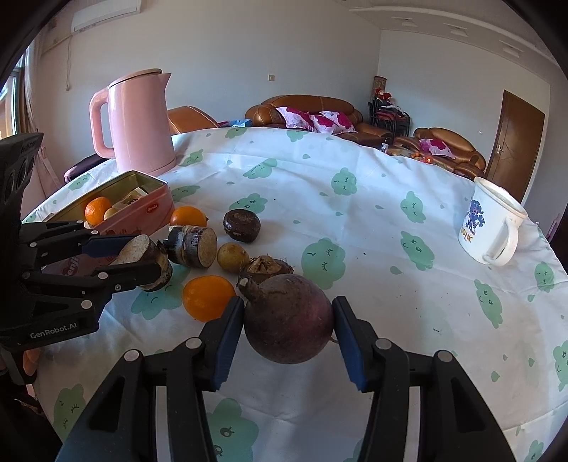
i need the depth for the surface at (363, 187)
334 mm

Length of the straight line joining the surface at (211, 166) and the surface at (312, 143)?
199 mm

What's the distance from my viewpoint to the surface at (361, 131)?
2839 mm

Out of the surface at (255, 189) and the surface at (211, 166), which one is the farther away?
the surface at (211, 166)

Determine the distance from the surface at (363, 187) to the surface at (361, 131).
3149 mm

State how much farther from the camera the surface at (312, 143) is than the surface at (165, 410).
278 mm

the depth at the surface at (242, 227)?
212 mm

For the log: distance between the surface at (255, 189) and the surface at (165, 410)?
295 mm

